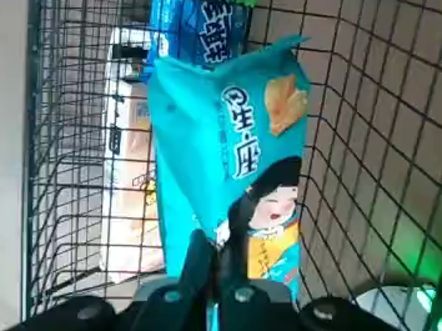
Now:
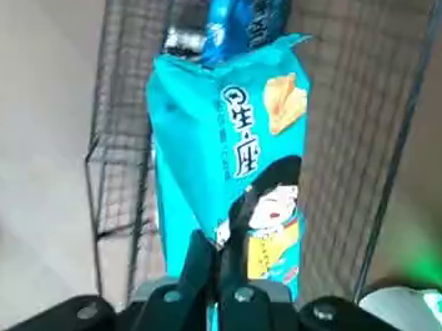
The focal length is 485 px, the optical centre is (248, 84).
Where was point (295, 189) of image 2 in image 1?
moved
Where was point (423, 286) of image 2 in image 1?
[418, 283]
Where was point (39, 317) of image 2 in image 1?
on the gripper
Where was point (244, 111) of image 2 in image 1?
moved
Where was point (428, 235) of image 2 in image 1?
[420, 230]
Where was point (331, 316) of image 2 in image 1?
on the gripper
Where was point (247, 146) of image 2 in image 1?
moved
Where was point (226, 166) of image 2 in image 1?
moved
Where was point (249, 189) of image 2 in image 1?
moved
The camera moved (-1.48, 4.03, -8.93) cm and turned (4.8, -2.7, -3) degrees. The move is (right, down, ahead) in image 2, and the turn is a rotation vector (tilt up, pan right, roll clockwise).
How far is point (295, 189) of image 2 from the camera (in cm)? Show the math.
Same point in image 1: it moved, so can't triangulate
Estimated depth ≈ 17.1 cm
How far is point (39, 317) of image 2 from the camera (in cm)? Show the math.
Same point in image 1: it moves with the camera, so can't triangulate
Estimated depth ≈ 10.1 cm
